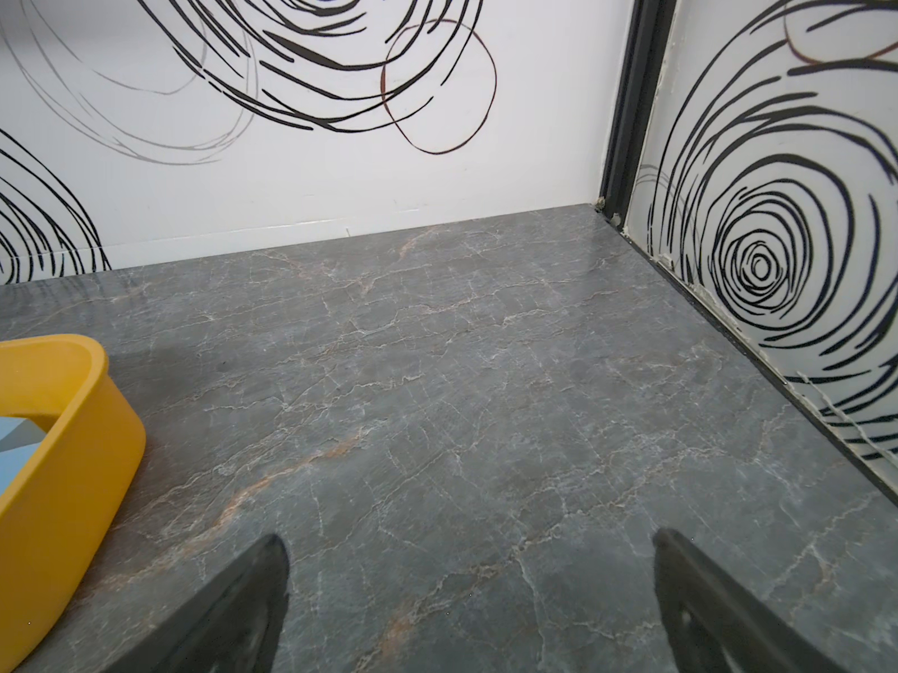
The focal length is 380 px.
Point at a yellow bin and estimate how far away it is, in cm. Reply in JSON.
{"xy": [40, 529], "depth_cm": 15.9}
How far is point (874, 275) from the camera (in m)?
0.242
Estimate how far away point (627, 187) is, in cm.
47.9
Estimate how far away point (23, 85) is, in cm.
34.8
